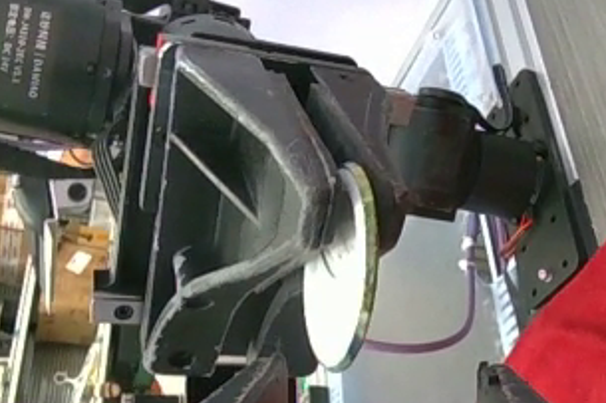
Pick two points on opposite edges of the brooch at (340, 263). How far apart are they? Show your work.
Physical size ≈ 4.0 cm
Edge pixels: (330, 368), (351, 166)
Size in pixels = √((351 − 330)² + (368 − 166)²) = 203 px
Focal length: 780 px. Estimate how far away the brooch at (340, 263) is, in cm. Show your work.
Depth = focal length × physical size ÷ size in pixels = 780 × 4.0 ÷ 203 = 15.4 cm
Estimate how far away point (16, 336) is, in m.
3.623
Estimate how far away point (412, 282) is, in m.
0.802
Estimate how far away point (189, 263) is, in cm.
22.7
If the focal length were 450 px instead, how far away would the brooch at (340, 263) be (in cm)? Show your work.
Depth = focal length × physical size ÷ size in pixels = 450 × 4.0 ÷ 203 = 8.9 cm
